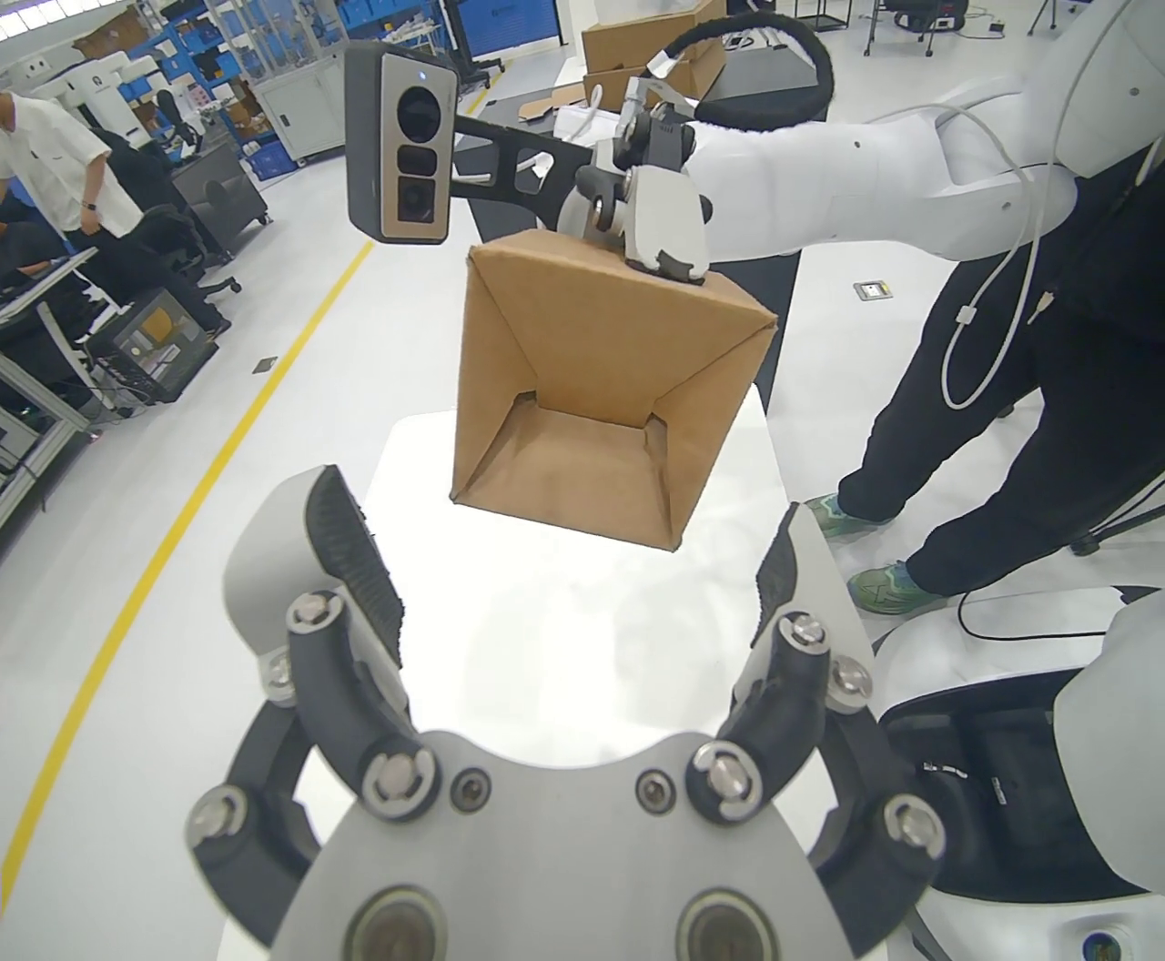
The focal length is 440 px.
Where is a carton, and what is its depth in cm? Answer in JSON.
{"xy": [593, 392], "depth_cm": 13.5}
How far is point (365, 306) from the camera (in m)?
2.421
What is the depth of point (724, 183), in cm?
25.0
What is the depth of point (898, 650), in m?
0.731
